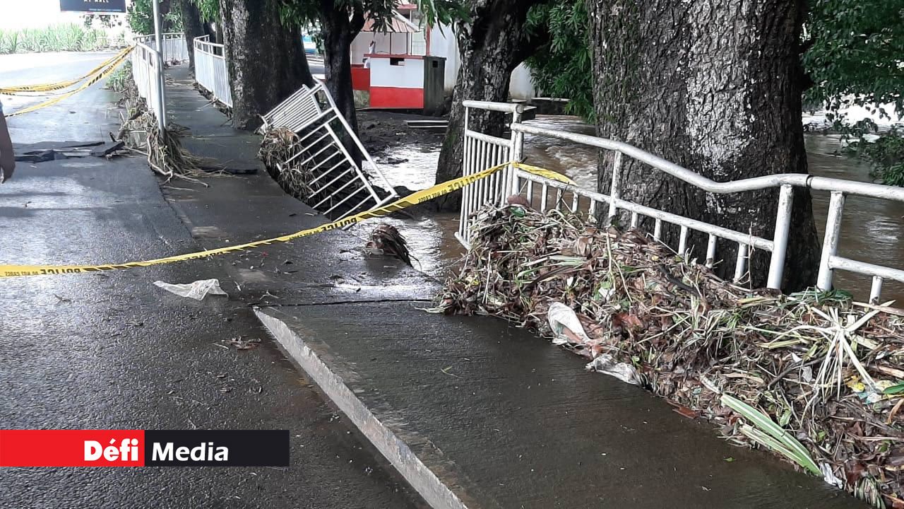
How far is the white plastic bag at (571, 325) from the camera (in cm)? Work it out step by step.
Endpoints: (555, 301), (580, 344)
Physical size: about 28.1 cm
Size in pixels = sqrt((580 - 555)^2 + (344 - 301)^2) = 50 px
Focal length: about 820 px
Distance = focal length * physical size / size in pixels = 820 * 28.1 / 50 = 460.8 cm
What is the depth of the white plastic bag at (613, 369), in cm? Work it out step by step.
Endpoints: (586, 364), (641, 384)
Physical size: about 30.8 cm
Size in pixels = sqrt((641 - 586)^2 + (384 - 364)^2) = 59 px
Distance = focal length * physical size / size in pixels = 820 * 30.8 / 59 = 428.1 cm
